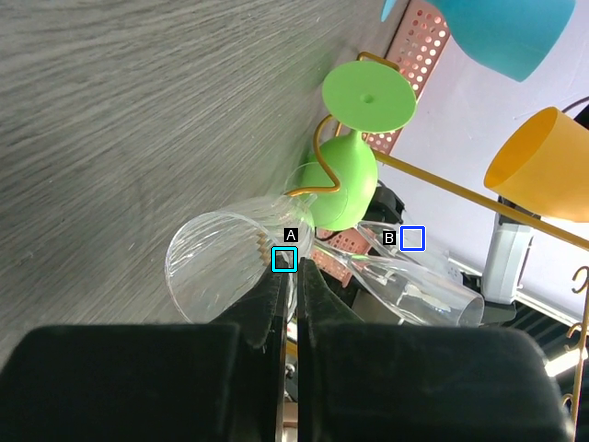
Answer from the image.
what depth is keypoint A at ~14.1 cm
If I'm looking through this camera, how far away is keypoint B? ~69.0 cm
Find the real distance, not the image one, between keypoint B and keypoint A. ~59.5 cm
